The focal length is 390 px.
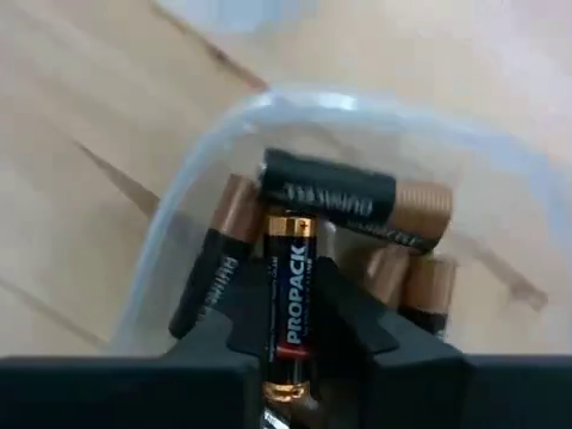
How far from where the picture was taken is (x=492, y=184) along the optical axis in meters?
0.12

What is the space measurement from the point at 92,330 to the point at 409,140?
4.23 inches

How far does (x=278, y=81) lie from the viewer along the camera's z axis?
0.11 m

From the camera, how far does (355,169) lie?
0.10 metres

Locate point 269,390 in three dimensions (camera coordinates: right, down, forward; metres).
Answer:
(-0.004, 0.041, 0.089)

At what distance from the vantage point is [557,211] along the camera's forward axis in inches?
4.81

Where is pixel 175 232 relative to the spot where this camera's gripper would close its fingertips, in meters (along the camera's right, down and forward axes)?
(-0.035, -0.013, 0.000)

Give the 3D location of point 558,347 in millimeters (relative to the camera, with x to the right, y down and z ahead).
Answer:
(87, 42, 128)

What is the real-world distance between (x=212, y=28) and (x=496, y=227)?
4.02 inches

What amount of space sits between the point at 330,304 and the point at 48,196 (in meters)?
0.08

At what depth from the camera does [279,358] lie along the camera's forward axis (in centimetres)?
9.0

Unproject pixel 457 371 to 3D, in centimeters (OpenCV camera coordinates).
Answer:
(1.7, 1.6, 4.0)

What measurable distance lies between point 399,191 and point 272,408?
6.1 cm

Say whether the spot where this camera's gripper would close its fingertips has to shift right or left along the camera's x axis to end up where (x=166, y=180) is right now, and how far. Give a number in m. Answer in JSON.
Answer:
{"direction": "left", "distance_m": 0.038}

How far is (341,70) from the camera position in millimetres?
111

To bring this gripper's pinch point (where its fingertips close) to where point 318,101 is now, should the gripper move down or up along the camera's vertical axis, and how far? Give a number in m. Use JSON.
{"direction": "up", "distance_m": 0.051}

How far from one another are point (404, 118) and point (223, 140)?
53 mm

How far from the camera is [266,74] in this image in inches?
4.31

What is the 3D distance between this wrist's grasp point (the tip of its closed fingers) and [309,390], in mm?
29

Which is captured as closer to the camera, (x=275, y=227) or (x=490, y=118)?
(x=275, y=227)

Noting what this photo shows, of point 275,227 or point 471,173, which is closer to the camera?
point 275,227

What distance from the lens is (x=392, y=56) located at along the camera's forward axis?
0.11 m

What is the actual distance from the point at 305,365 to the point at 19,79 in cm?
10.8

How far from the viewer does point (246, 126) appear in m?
0.11
